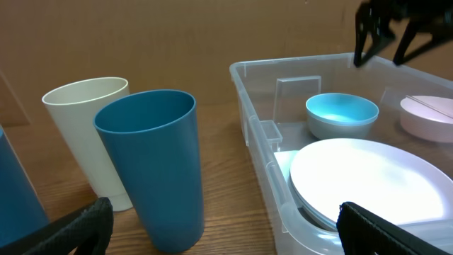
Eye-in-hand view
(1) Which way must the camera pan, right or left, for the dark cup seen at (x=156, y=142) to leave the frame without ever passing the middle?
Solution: right
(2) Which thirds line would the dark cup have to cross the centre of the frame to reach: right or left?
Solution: right
